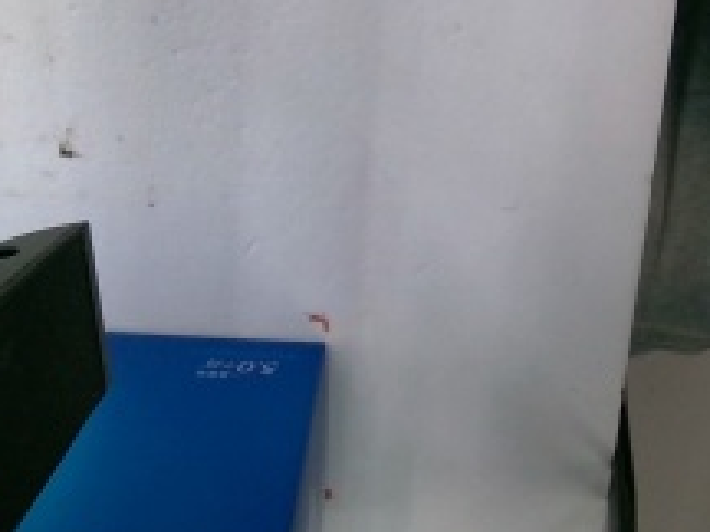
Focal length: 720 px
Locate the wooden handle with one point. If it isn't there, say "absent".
absent
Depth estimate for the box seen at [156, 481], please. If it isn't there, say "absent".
24.1 centimetres or so.
